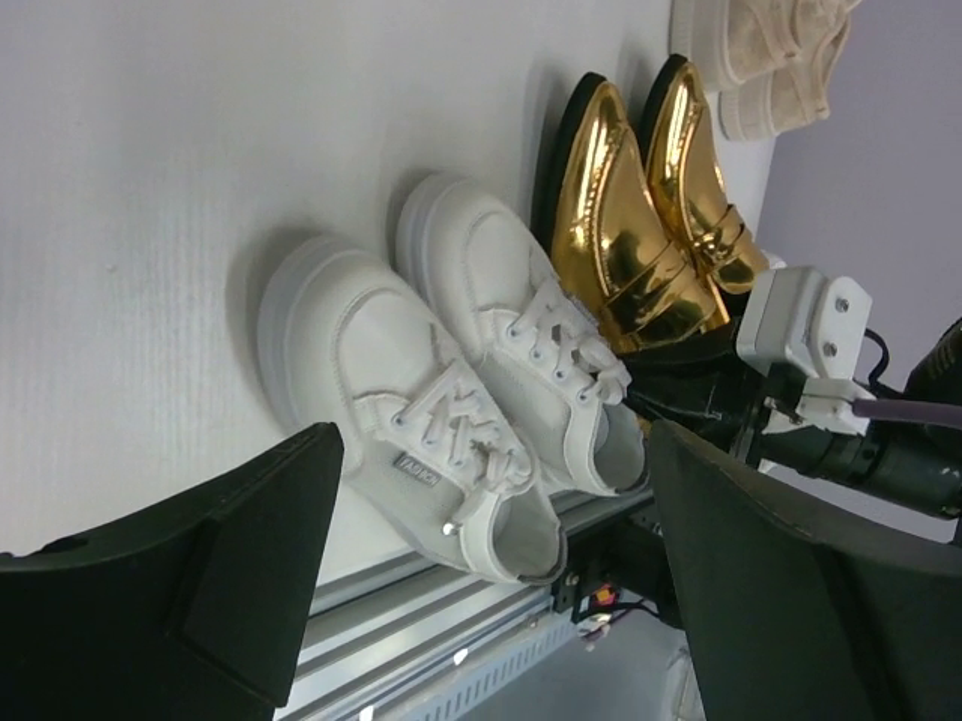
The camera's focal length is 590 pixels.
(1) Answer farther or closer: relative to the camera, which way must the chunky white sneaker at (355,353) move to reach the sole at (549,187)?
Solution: farther
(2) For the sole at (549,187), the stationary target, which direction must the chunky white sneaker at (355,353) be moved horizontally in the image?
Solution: right
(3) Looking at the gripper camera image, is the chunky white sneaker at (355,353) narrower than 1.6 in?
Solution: no
